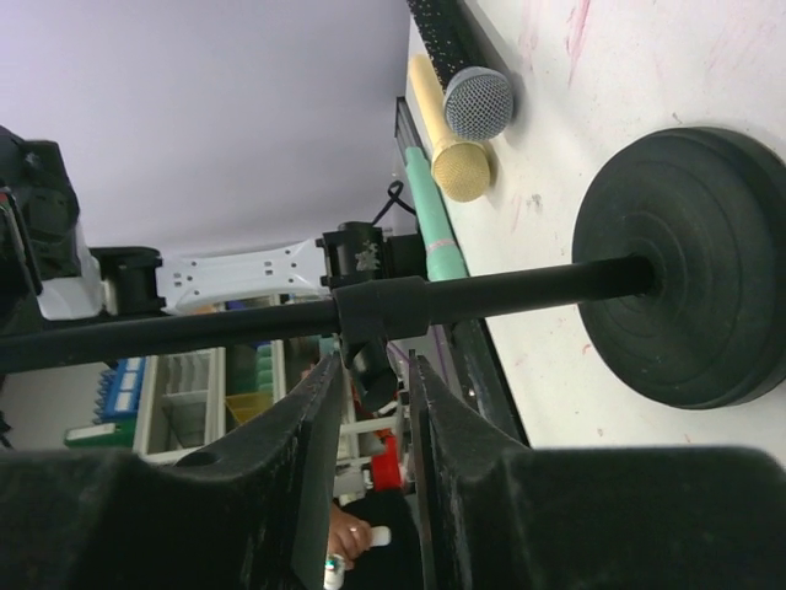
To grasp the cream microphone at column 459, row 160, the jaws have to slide right.
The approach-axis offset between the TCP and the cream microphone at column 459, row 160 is 260 millimetres.
